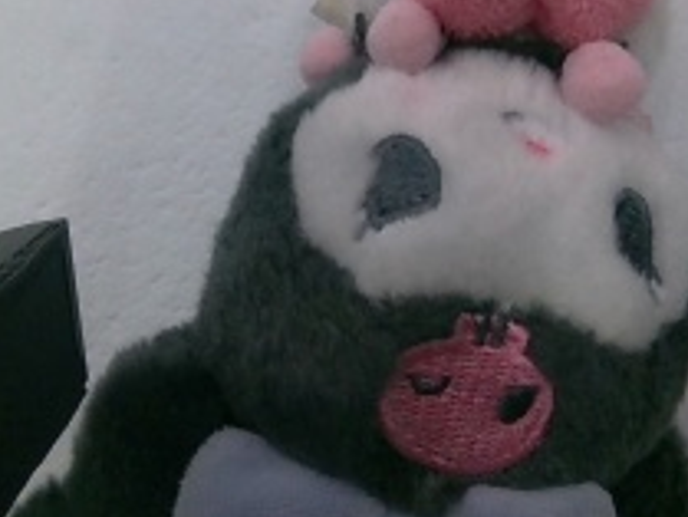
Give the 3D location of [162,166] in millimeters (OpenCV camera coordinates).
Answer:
(-35, -18, 137)

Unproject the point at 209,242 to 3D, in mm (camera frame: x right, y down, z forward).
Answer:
(-25, -3, 135)

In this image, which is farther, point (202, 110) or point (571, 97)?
point (202, 110)

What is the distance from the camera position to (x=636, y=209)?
82 millimetres

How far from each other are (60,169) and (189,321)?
0.130 feet

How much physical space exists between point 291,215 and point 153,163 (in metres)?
0.066

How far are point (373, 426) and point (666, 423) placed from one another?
0.121ft

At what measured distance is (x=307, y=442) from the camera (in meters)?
0.081

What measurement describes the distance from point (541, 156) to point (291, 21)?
2.93 inches

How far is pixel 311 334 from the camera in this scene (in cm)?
7.8

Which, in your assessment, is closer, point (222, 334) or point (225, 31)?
point (222, 334)

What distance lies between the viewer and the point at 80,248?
13.7cm

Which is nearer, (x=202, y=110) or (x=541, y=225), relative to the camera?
(x=541, y=225)

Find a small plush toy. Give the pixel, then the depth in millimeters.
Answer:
(465, 311), 75 millimeters

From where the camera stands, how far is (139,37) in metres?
0.139

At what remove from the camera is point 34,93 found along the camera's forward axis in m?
0.141

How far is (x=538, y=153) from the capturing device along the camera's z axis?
0.079 metres

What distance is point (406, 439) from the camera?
7.8cm
